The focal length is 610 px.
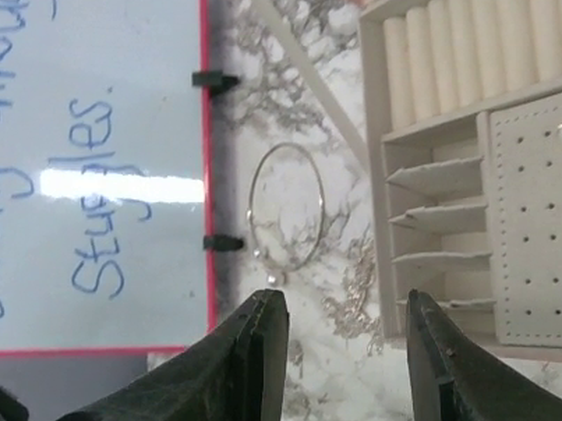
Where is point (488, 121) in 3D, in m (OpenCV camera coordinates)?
(0.087, -0.037, 0.245)

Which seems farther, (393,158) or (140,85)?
(140,85)

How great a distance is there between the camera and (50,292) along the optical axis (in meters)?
0.589

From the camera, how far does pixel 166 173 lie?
58.0cm

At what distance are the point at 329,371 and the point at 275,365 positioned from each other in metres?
0.346

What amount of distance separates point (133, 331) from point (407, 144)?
0.372m

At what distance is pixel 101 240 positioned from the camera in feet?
1.919

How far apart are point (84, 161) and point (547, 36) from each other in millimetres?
459

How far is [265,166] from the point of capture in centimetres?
54.0

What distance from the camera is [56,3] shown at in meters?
0.596

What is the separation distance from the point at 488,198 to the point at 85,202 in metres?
0.435

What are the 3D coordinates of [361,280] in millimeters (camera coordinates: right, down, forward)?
(59, 50, 429)

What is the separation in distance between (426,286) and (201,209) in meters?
0.314

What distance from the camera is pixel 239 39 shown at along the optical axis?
1.903ft

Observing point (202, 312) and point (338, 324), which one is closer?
point (338, 324)

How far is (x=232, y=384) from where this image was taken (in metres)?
0.095

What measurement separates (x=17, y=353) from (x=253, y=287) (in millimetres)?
228

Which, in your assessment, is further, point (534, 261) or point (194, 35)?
point (194, 35)

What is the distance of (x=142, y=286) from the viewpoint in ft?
1.902

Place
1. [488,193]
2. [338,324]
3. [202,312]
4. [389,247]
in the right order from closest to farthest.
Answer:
1. [488,193]
2. [389,247]
3. [338,324]
4. [202,312]

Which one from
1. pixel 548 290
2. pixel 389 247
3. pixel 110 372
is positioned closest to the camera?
pixel 548 290

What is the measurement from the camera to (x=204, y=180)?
0.576m

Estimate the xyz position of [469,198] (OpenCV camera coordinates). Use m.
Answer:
(0.095, -0.006, 0.295)
